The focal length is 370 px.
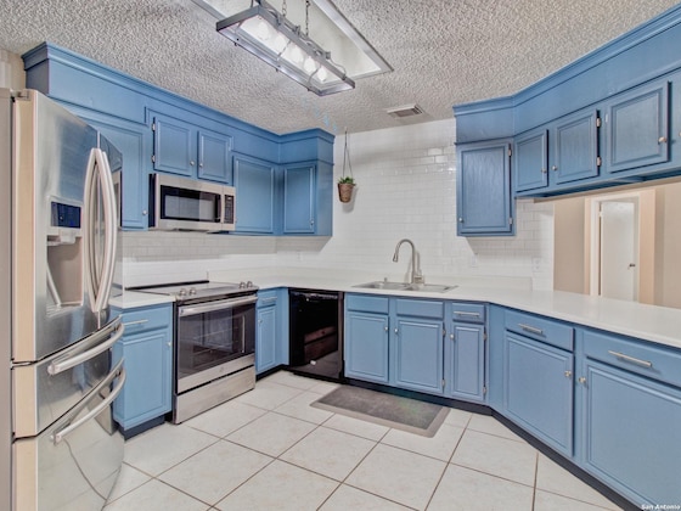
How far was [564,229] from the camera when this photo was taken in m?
3.10

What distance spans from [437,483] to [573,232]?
8.02 feet

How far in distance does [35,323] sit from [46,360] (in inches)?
6.0

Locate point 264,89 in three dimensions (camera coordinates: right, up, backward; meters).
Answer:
(-0.58, 1.27, -2.88)

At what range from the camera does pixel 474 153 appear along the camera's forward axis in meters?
3.07

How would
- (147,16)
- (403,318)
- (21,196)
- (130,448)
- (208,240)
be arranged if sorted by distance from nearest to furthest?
(21,196) < (147,16) < (130,448) < (403,318) < (208,240)

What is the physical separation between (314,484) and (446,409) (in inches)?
51.1

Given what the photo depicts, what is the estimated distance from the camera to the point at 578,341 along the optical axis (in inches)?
77.1

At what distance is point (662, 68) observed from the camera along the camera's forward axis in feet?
6.05

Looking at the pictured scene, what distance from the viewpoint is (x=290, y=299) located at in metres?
3.58

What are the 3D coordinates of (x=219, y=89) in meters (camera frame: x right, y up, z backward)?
(-0.93, 1.28, -2.90)

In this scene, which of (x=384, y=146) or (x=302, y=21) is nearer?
(x=302, y=21)

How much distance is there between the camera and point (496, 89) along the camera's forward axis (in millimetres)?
2794

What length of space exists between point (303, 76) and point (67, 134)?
4.16 ft

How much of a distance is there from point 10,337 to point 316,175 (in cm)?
299

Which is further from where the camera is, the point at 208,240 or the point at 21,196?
the point at 208,240

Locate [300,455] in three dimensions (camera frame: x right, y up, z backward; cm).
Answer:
(-23, -120, -225)

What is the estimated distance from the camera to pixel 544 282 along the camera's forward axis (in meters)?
3.04

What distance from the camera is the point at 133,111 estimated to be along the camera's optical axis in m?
2.73

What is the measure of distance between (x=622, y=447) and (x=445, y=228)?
216 centimetres

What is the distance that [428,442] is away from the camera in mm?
2381

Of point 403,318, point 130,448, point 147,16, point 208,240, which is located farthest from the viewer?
point 208,240
